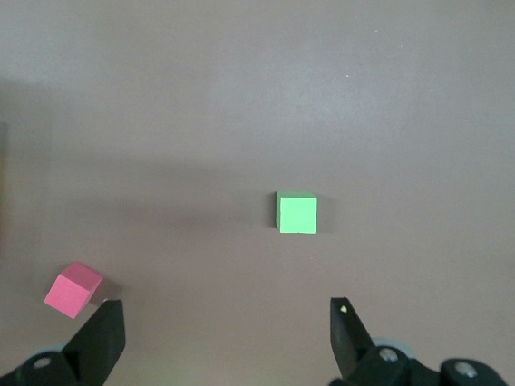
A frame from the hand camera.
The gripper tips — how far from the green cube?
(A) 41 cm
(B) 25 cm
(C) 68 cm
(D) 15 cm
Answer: (A) 41 cm
